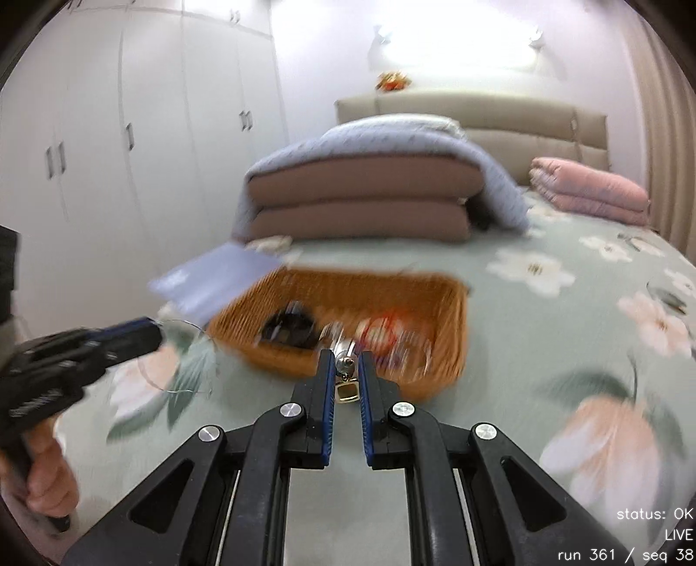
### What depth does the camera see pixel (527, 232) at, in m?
0.636 m

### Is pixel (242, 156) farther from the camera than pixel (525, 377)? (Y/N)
Y

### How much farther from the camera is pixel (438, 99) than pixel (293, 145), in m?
0.608 m

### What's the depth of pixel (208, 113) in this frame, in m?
1.135 m

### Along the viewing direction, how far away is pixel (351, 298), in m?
0.385 m

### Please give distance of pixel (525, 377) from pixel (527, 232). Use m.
0.575 m

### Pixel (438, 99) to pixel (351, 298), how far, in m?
1.550 m

